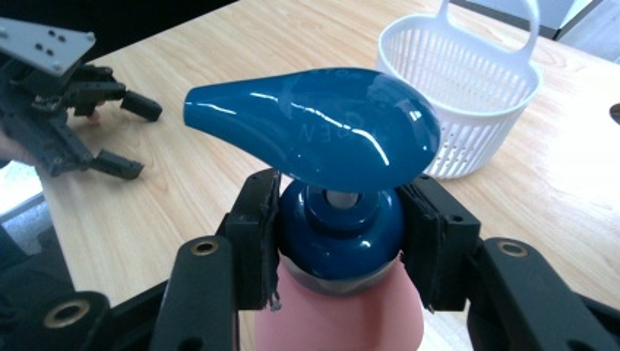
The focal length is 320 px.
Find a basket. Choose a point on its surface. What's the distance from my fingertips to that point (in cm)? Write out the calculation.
Where the fingertips would meet: at (334, 193), depth ≈ 11.2 cm
Basket: at (478, 79), depth ≈ 28.2 cm
Ahead = object depth − fingertip depth = 28.2 − 11.2 = 17.0 cm
Right of the fingertips ≈ 14.2 cm
Down from the fingertips ≈ -9.2 cm
Distance = √(ahead² + right² + down²) = √(17.0² + 14.2² + (-9.2)²) = 24.0 cm
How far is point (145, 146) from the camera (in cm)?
34.9
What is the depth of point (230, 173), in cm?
31.7
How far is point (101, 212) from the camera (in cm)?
29.9
